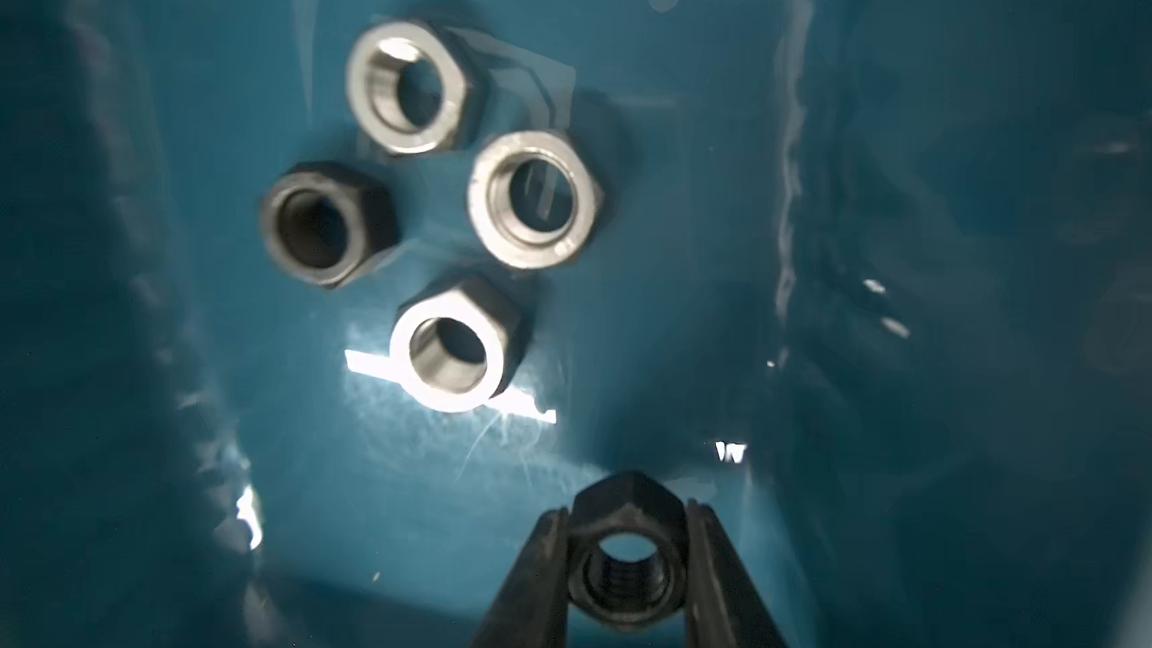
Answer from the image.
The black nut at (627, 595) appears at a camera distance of 8.9 cm.
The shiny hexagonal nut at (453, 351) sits 9.9 cm from the camera.
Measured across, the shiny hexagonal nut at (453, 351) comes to 2.7 cm.
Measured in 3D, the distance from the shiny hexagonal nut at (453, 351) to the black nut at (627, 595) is 5.9 cm.
